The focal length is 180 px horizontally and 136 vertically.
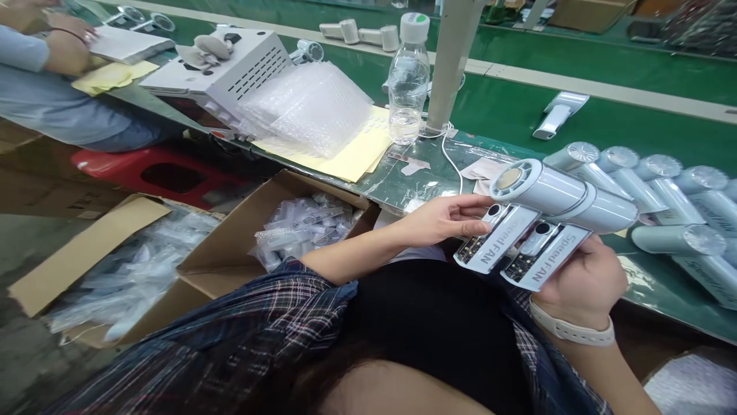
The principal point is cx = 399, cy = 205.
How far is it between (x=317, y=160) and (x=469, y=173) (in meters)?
0.323

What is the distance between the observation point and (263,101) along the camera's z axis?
0.343 metres

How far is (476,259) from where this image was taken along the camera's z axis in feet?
0.618

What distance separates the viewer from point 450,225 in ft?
0.626

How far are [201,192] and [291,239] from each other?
108.5 centimetres

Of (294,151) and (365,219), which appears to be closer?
(294,151)

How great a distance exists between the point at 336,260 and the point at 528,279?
23.4 cm

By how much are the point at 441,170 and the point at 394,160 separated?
0.341ft

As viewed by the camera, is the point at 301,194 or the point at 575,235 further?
the point at 301,194

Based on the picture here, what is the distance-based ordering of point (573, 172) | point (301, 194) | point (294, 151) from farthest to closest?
point (301, 194) → point (294, 151) → point (573, 172)

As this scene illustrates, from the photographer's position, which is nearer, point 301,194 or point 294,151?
point 294,151

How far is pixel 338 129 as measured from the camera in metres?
0.394

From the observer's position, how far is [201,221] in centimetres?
83.2

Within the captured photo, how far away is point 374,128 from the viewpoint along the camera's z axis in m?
0.415

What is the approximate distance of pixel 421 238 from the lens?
0.200m

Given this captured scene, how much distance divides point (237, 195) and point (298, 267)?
1.422 metres

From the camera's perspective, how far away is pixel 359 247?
0.237 meters

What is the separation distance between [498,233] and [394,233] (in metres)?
0.111

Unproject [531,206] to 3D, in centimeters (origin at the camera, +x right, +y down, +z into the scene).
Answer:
(12.4, 0.1, 16.9)

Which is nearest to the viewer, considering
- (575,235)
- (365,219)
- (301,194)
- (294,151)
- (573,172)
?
(575,235)

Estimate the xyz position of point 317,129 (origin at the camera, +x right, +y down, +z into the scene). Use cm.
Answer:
(-17.0, -20.6, 36.5)

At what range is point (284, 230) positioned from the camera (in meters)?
0.778

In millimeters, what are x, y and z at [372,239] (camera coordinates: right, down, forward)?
(-36, 58, 230)
